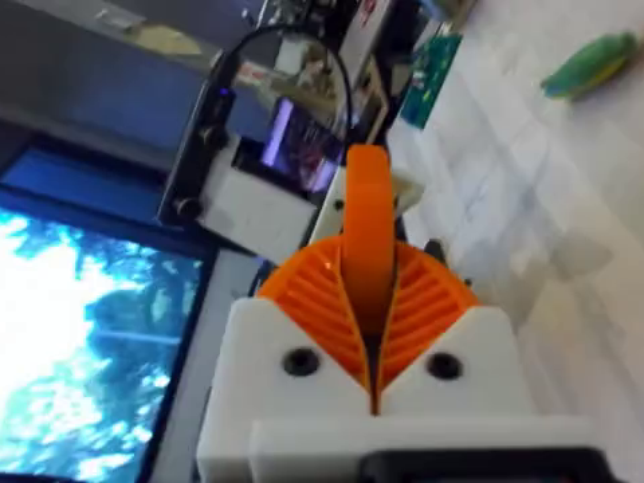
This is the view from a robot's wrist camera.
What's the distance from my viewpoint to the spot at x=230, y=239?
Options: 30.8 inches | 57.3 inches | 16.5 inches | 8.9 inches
16.5 inches
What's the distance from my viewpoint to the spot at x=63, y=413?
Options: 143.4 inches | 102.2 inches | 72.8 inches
102.2 inches
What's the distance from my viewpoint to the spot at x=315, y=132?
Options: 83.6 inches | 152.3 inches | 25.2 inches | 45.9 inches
45.9 inches
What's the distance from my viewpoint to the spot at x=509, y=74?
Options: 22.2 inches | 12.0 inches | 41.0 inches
22.2 inches
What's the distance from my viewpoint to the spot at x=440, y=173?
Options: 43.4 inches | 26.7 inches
26.7 inches
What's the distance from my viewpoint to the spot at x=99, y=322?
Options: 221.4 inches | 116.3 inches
116.3 inches
